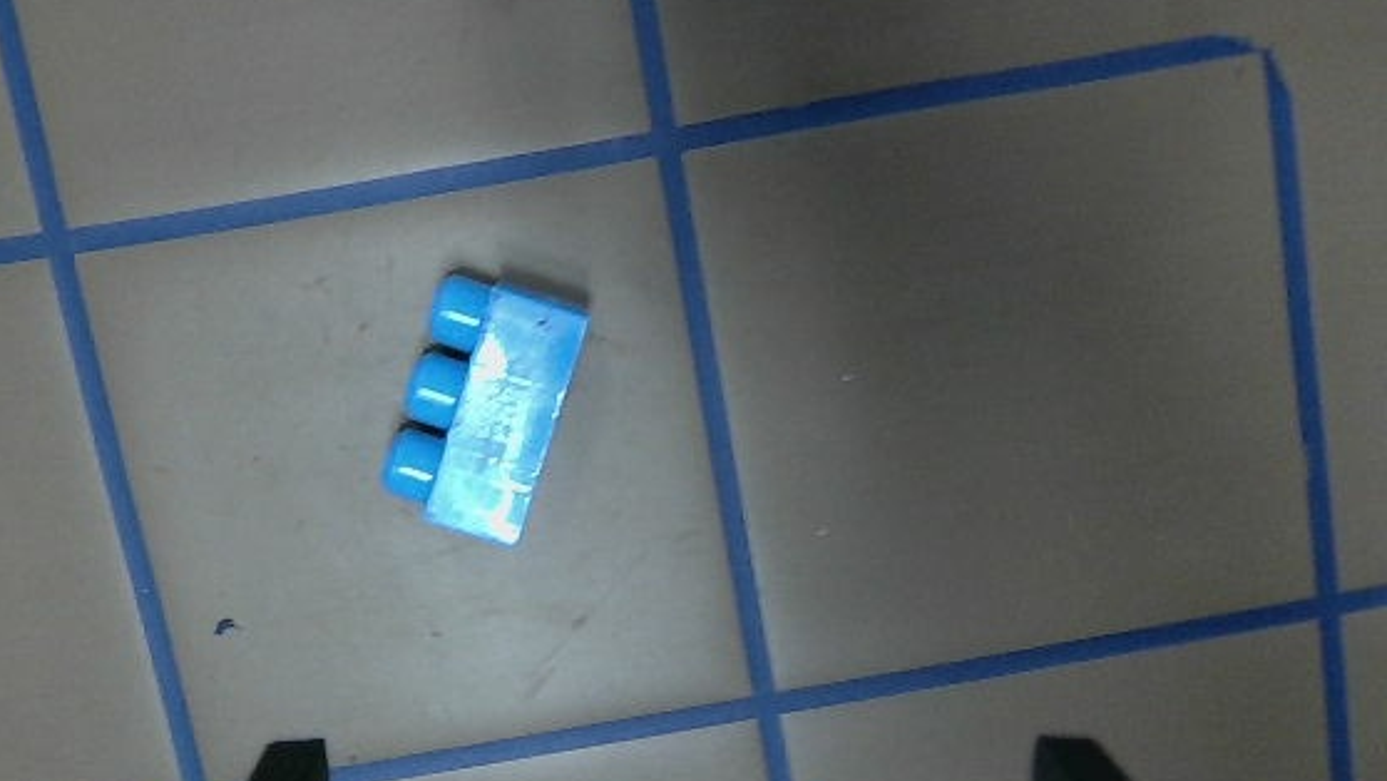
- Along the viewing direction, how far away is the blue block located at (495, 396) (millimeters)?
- Approximately 426 mm
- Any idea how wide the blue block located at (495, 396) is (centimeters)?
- Approximately 5.6 cm
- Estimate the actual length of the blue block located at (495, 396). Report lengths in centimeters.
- Approximately 9.3 cm
